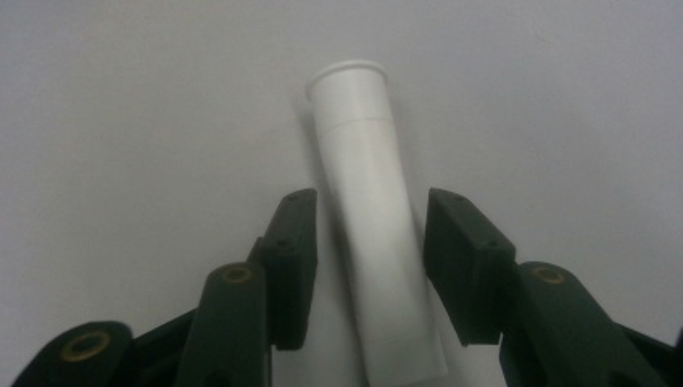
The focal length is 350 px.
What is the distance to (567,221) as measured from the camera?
0.120m

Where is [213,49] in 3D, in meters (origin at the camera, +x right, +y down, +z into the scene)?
(-0.048, -0.054, 0.132)

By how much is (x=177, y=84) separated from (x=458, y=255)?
0.114 metres

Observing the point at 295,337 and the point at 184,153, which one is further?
the point at 184,153

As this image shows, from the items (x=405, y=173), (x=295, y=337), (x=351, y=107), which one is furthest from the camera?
(x=405, y=173)

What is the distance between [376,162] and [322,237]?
33 millimetres

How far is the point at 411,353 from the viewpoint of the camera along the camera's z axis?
76mm

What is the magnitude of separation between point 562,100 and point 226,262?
0.442ft

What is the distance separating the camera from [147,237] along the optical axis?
114mm

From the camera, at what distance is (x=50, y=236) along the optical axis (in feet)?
0.372

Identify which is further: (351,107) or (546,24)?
(546,24)

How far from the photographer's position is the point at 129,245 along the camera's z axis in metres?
0.113

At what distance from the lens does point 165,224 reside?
11.5 cm

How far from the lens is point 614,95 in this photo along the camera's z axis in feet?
0.433

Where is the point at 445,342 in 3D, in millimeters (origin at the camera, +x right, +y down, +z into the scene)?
(32, 46, 107)

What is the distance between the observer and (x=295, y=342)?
0.233 ft

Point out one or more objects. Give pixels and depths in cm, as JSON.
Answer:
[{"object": "tube", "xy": [371, 162], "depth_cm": 9.8}]
